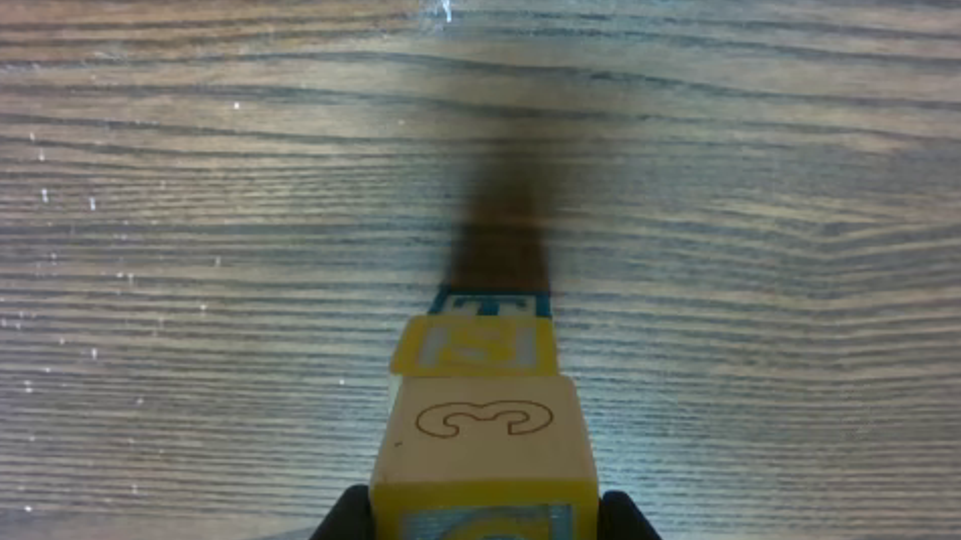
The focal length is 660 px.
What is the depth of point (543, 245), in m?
0.17
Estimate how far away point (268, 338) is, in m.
0.18
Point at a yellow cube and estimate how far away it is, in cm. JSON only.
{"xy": [486, 472], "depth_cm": 8.3}
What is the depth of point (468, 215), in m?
0.17
